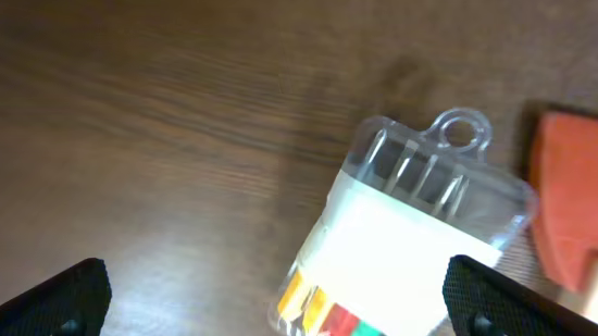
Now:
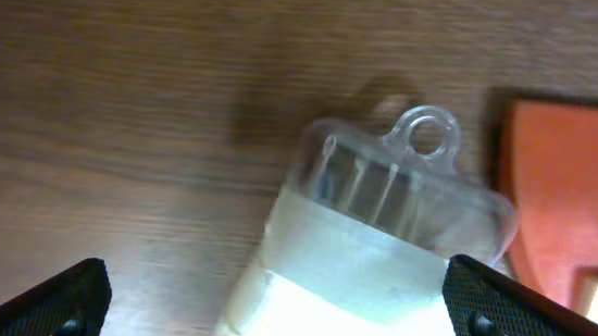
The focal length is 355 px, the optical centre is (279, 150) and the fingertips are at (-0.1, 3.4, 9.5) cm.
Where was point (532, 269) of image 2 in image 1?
[550, 247]
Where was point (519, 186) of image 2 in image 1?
[544, 179]
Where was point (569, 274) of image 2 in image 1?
[583, 254]
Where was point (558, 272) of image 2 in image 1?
[573, 251]
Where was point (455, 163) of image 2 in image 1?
[485, 156]
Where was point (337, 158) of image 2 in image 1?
[386, 148]
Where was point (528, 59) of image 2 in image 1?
[562, 80]
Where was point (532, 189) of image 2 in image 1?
[555, 182]
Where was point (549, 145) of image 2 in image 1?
[571, 148]
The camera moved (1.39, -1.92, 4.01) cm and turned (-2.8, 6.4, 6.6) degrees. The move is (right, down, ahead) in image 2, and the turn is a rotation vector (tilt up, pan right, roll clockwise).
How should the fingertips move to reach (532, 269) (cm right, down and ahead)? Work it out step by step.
Match in image 1: (550, 247)
Lens distortion: small
Without the rotation = (550, 247) rotated by (2.8, -6.4, -6.6) degrees = (497, 195)
Shift in y = 195 - 269 = -74 px
Pixels from centre = 195 - 150 = 45 px
Depth = (focal length × move down - pixels from centre × move ahead) / shift = (355 × (-1.92) - 45 × 4.01) / (-74) = (-681.6 - 180.45) / (-74) = -862.05 / (-74) = 11.6 cm
Right of the camera = (x - centre x) × depth / focal length = (532 - 279) × 11.6 / 355 = 8.3 cm
Down from the camera = (y - centre y) × depth / focal length = (269 - 150) × 11.6 / 355 = 3.9 cm
From the fingertips = (right, down, depth) - fingertips = (8.3, 3.9, 11.6) - (-0.1, 3.4, 9.5) = (8.4, 0.5, 2.1) cm
Would the fingertips close on that exact spot? no
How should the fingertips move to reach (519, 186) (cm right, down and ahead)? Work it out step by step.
Match in image 1: (544, 179)
Lens distortion: small
Without the rotation = (544, 179) rotated by (2.8, -6.4, -6.6) degrees = (487, 134)
Shift in y = 134 - 186 = -52 px
Pixels from centre = 134 - 150 = -16 px
Depth = (focal length × move down - pixels from centre × move ahead) / shift = (355 × (-1.92) - (-16) × 4.01) / (-52) = (-681.6 - (-64.16)) / (-52) = -617.44 / (-52) = 11.9 cm
Right of the camera = (x - centre x) × depth / focal length = (519 - 279) × 11.9 / 355 = 8.0 cm
Down from the camera = (y - centre y) × depth / focal length = (186 - 150) × 11.9 / 355 = 1.2 cm
From the fingertips = (right, down, depth) - fingertips = (8.0, 1.2, 11.9) - (-0.1, 3.4, 9.5) = (8.1, -2.2, 2.4) cm
Would the fingertips close on that exact spot? no
